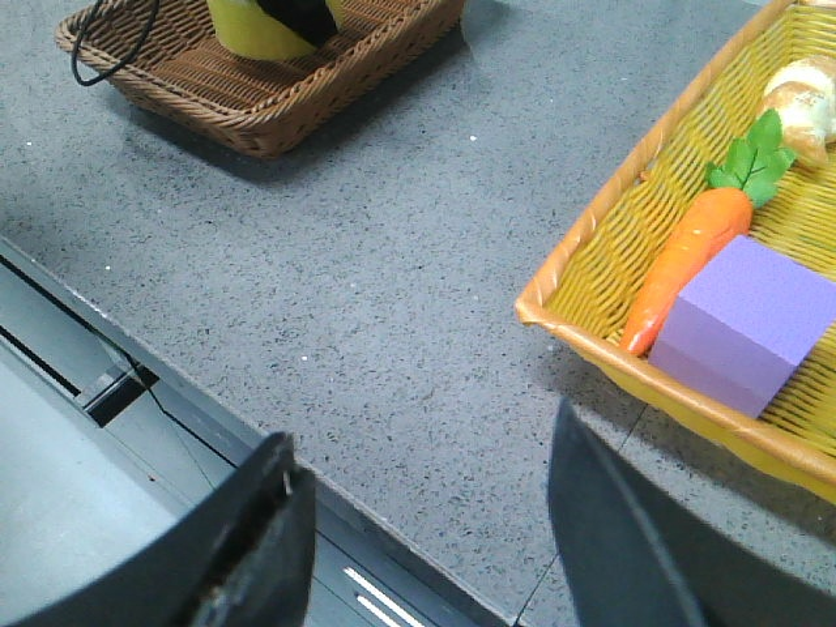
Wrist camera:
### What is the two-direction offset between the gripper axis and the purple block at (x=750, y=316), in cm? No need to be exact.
Go 15cm right and 4cm down.

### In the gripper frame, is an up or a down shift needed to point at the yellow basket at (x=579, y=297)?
The gripper should go down.

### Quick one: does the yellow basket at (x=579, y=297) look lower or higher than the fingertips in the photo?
The yellow basket at (x=579, y=297) is higher in the photo.

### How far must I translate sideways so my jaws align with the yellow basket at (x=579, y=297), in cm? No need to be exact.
It's 8cm right.

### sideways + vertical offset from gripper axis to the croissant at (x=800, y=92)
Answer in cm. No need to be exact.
Move 25cm right and 5cm up.

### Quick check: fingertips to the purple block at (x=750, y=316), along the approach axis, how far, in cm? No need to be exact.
Approx. 18cm.

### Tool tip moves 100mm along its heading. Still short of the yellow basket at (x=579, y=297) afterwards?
yes

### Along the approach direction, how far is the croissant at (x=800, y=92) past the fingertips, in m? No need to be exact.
I'd say 0.36m.

